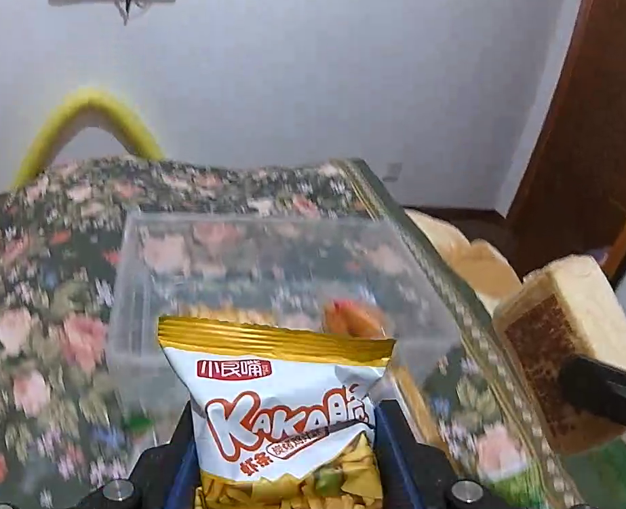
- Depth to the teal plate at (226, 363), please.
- Teal plate not visible
- How far from the kaka snack bag at (284, 463) is point (587, 437)?
- 124 millimeters
- What's the depth of point (279, 368) in this frame?
- 101 millimeters
